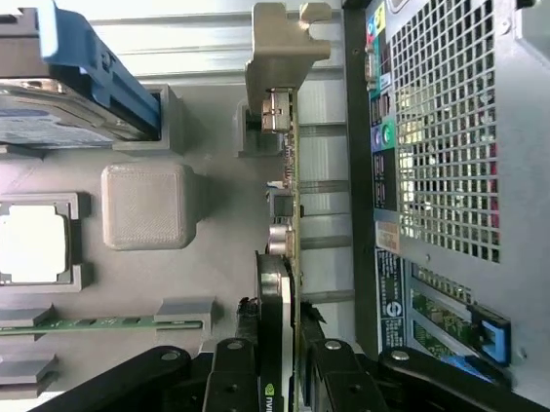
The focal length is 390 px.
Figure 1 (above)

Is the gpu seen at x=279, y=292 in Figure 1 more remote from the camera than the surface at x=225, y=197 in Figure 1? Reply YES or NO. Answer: NO.
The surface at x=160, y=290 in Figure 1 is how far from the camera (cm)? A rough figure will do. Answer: 26
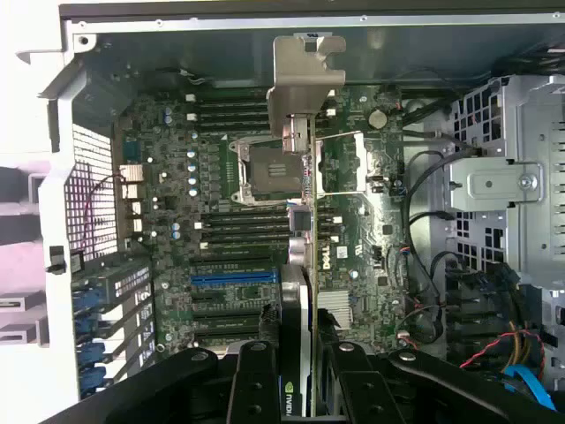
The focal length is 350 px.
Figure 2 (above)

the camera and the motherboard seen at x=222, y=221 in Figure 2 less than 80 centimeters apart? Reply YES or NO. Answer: YES.
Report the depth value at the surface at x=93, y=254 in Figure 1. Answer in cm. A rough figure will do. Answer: 26
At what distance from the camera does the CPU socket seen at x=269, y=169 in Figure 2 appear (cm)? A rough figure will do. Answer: 37
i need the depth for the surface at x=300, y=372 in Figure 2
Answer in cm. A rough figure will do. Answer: 14
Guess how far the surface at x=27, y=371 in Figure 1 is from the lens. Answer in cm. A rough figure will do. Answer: 24
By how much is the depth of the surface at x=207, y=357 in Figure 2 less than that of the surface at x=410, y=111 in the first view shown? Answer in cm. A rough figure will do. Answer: 10
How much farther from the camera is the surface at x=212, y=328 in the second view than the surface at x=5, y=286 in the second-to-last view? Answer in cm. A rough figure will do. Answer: 14
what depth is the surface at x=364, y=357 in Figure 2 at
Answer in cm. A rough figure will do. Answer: 10
